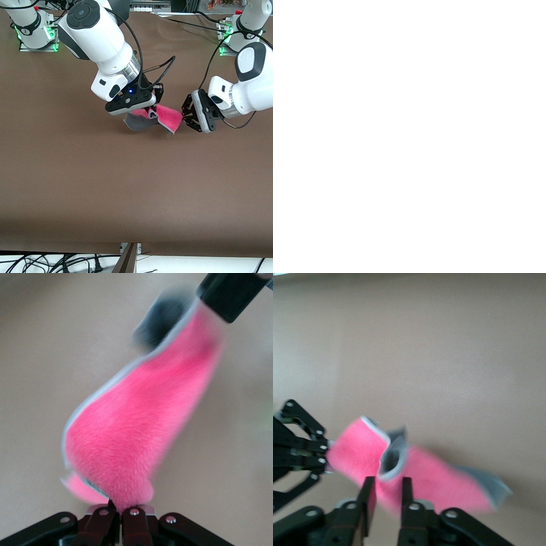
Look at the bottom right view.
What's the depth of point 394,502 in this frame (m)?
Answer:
Point 394,502 lies at roughly 0.164m from the camera.
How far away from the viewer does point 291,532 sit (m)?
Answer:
Measured from the camera, point 291,532 is 0.095m away.
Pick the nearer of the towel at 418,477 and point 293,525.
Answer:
The towel at 418,477 and point 293,525 differ in depth, and the closer of them is point 293,525.
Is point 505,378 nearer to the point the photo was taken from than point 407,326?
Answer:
yep
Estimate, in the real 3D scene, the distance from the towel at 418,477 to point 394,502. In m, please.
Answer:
The 3D distance between the towel at 418,477 and point 394,502 comes to 0.044m.
